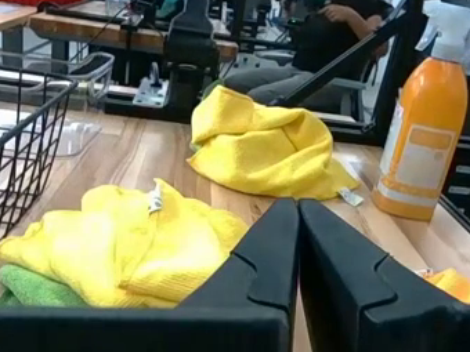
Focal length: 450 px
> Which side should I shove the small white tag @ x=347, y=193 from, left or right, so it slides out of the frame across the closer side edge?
left
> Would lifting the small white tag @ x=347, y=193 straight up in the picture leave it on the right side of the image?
yes
